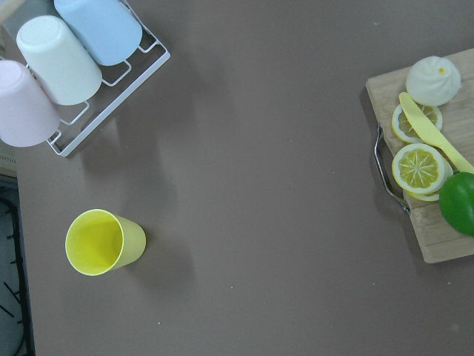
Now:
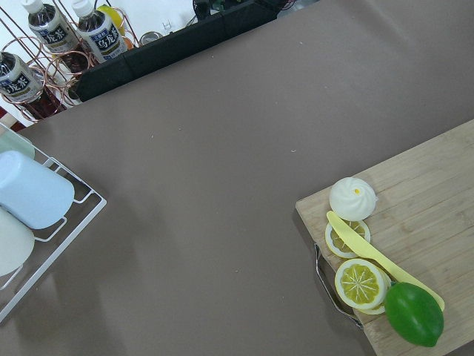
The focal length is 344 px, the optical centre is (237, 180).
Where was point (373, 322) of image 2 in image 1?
[422, 208]
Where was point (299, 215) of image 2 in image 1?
[368, 93]
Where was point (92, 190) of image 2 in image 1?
[157, 41]
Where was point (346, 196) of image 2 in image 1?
[428, 75]
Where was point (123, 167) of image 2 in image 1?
[189, 21]
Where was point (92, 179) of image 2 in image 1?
[157, 29]
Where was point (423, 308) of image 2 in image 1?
out of view
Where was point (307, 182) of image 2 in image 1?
[385, 61]
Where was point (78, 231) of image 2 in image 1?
[141, 80]
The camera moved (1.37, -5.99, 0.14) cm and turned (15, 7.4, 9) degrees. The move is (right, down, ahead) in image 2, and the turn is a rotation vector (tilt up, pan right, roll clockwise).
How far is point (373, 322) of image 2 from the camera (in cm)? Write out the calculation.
Match in image 1: (422, 208)
Lens distortion: small
With the camera's turn undone = (422, 208) rotated by (-15, -7.4, -9) degrees = (384, 272)
Disparity in y = 272 - 322 = -50 px
Pixels from centre = 272 - 180 = 92 px
Depth = (focal length * move down - pixels from centre * move ahead) / disparity = (344 * (-5.99) - 92 * 0.14) / (-50) = (-2060.56 - 12.88) / (-50) = -2073.44 / (-50) = 41.5 cm
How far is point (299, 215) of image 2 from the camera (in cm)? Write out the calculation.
Match in image 1: (368, 93)
Lens distortion: small
With the camera's turn undone = (368, 93) rotated by (-15, -7.4, -9) degrees = (308, 172)
Disparity in y = 172 - 215 = -43 px
Pixels from centre = 172 - 180 = -8 px
Depth = (focal length * move down - pixels from centre * move ahead) / disparity = (344 * (-5.99) - (-8) * 0.14) / (-43) = (-2060.56 - (-1.12)) / (-43) = -2059.44 / (-43) = 47.9 cm
